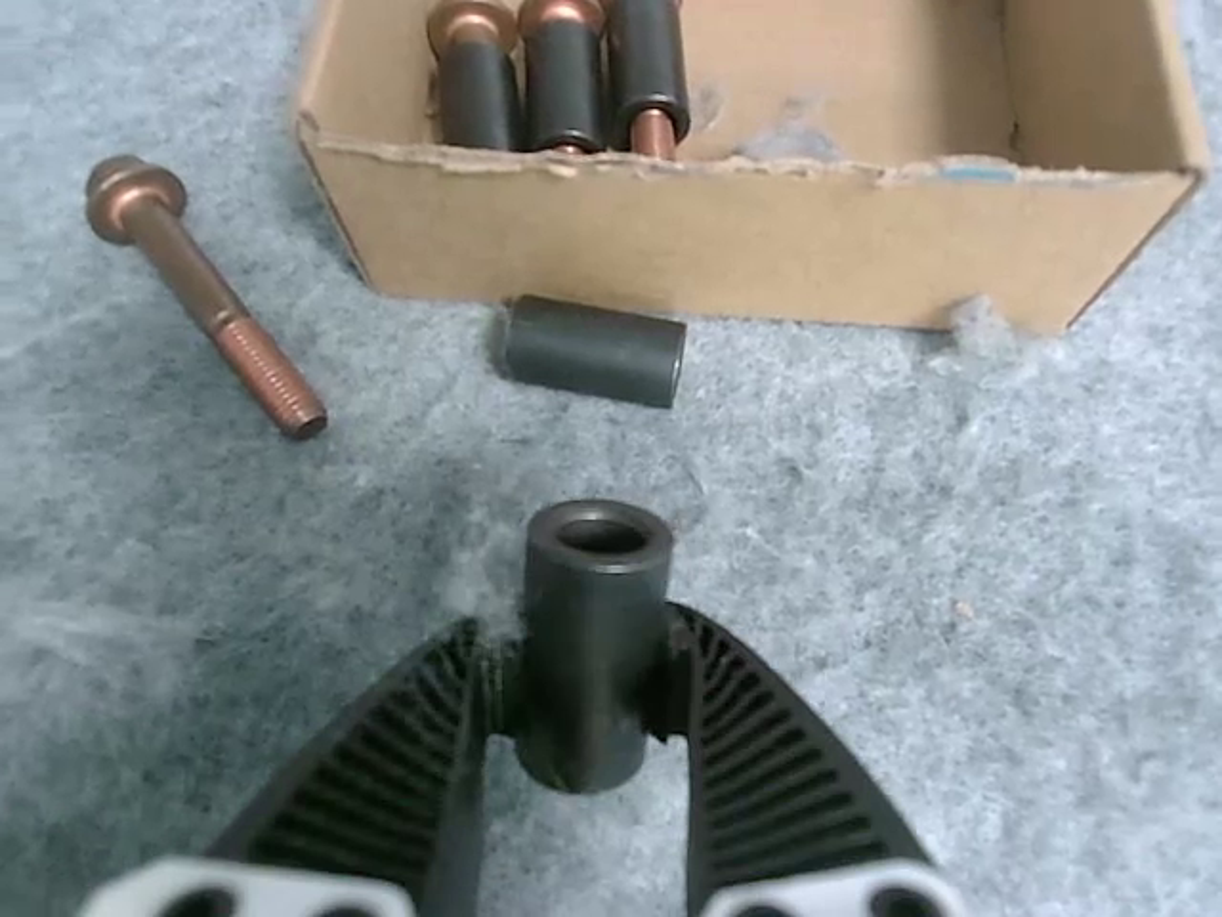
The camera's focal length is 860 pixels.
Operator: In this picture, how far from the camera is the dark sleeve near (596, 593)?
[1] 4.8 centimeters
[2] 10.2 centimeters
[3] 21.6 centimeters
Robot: 2
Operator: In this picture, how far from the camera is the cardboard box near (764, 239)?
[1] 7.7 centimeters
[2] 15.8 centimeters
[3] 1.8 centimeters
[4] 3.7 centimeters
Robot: 2
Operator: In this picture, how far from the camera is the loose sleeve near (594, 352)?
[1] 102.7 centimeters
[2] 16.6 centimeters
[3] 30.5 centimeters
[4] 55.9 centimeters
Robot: 2
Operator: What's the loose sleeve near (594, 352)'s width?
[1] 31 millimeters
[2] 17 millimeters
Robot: 2
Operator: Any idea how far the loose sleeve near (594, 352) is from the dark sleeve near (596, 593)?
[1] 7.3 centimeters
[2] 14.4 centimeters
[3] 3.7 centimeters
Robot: 1
